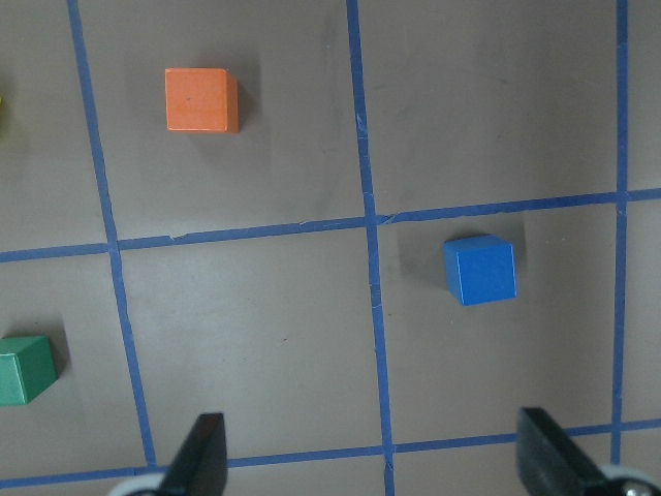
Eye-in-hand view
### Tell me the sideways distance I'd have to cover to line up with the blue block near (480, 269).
11.4 cm to the right.

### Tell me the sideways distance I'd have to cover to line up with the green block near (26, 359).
29.1 cm to the left.

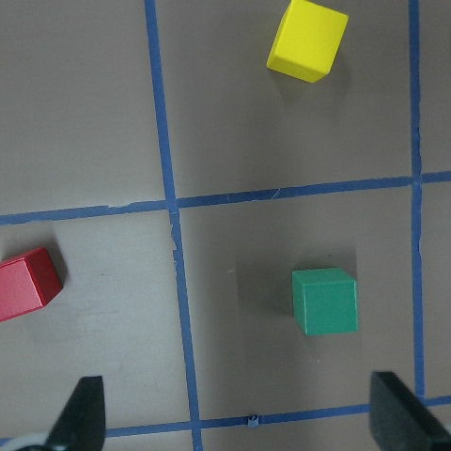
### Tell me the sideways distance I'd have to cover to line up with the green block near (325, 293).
10.0 cm to the right.

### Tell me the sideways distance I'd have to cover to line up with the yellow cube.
7.8 cm to the right.

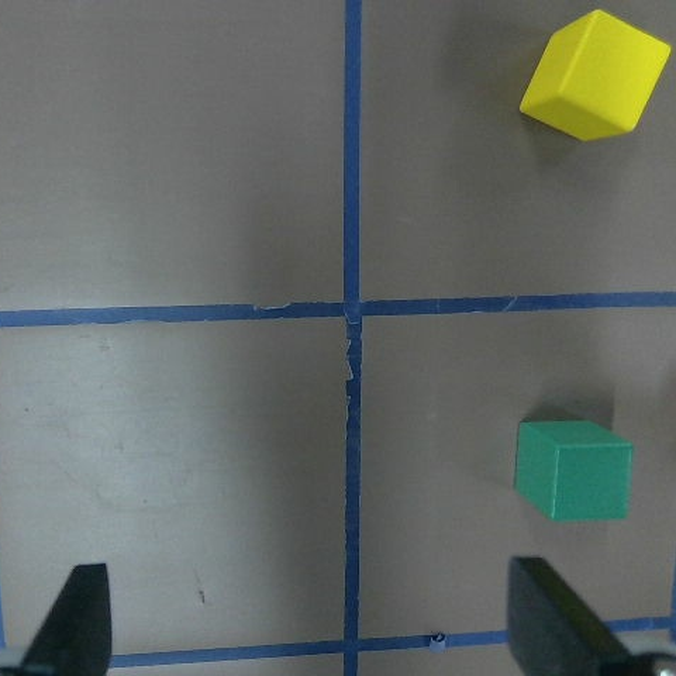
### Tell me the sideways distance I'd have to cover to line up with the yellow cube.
17.3 cm to the right.

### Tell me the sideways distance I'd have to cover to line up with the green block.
17.9 cm to the right.

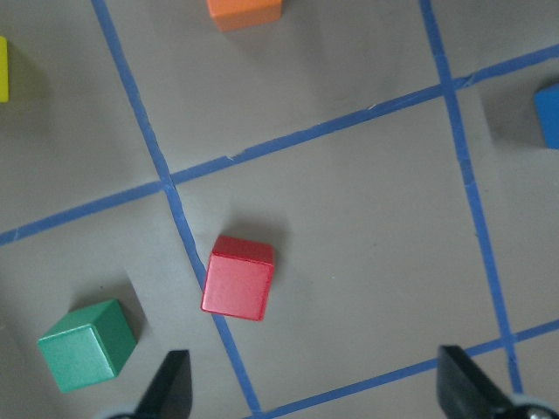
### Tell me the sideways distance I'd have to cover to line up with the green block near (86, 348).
16.3 cm to the left.

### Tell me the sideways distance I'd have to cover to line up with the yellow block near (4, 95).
22.9 cm to the left.

